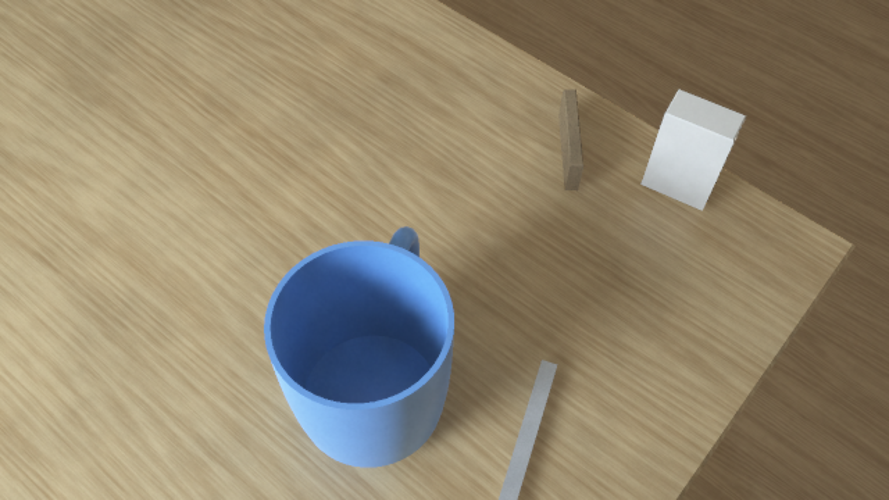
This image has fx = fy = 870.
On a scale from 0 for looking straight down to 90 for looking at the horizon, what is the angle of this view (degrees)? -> 32
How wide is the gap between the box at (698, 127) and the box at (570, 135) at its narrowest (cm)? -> 4
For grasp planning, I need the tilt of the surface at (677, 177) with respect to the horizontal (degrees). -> 90
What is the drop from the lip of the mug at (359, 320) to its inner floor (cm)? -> 8
